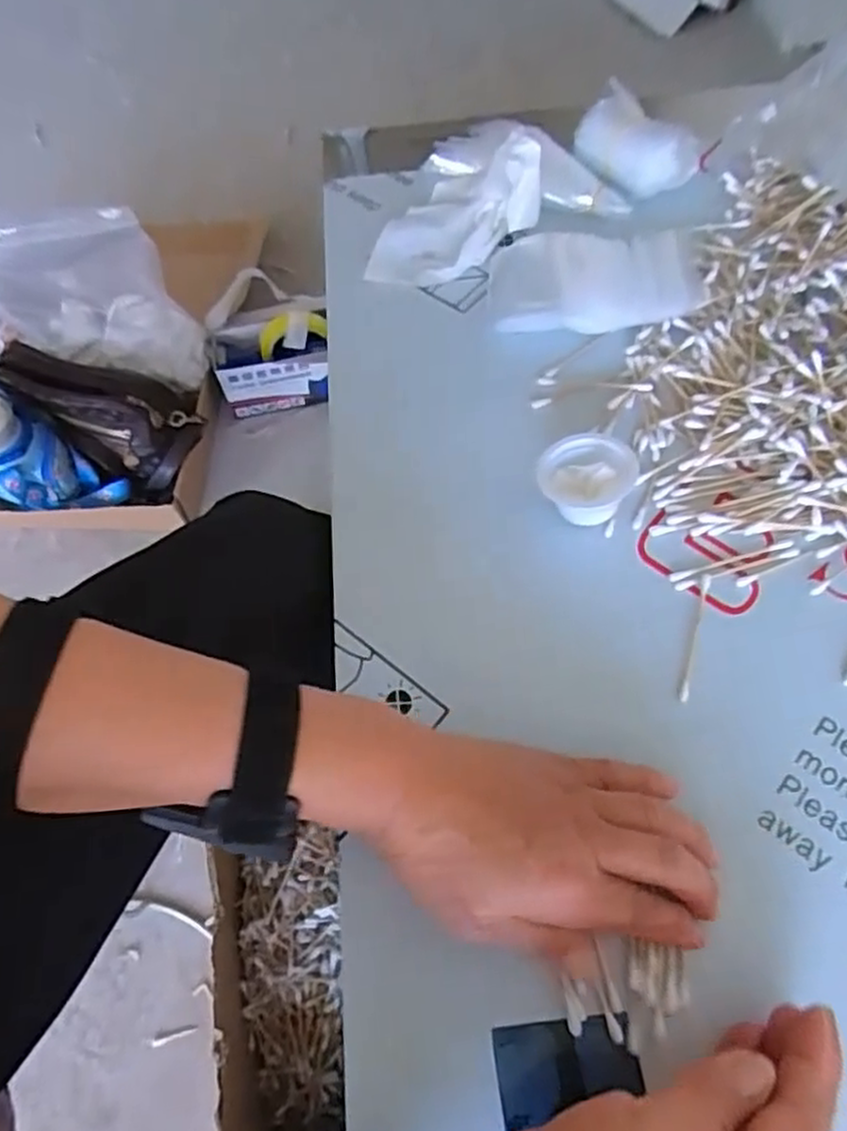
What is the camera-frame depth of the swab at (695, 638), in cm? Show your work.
Edge pixels: (704, 575), (681, 702)
Physical size across the line of sight: about 6.9 cm
Size in pixels = sqrt((704 - 681)^2 + (702 - 575)^2) = 129 px
Focal length: about 730 px
Distance from the camera = focal length * physical size / size in pixels = 730 * 6.9 / 129 = 39.0 cm
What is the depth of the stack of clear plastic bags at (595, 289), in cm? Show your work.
Edge pixels: (488, 289), (702, 285)
Physical size across the line of sight: about 14.3 cm
Size in pixels = sqrt((702 - 488)^2 + (289 - 285)^2) = 214 px
Distance from the camera = focal length * physical size / size in pixels = 730 * 14.3 / 214 = 48.8 cm
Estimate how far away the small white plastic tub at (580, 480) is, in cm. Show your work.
Edge pixels: (535, 474), (639, 474)
Physical size across the line of sight: about 6.0 cm
Size in pixels = 639 - 535 = 104 px
Distance from the camera = focal length * physical size / size in pixels = 730 * 6.0 / 104 = 42.1 cm
